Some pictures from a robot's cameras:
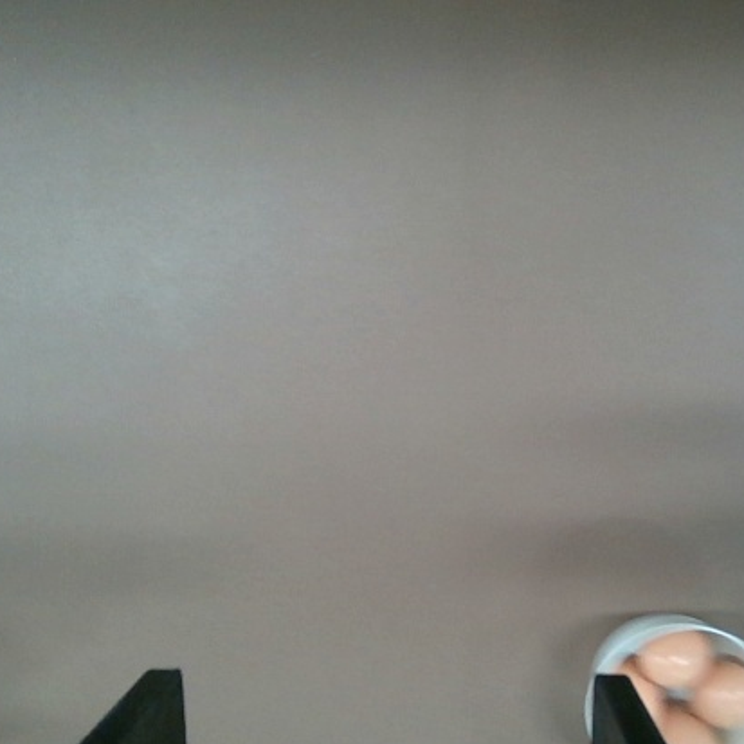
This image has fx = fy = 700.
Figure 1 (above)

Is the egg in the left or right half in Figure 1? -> Right.
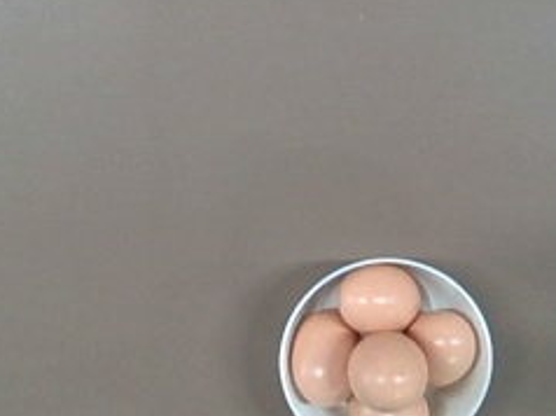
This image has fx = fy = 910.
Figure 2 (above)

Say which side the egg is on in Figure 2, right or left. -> Right.
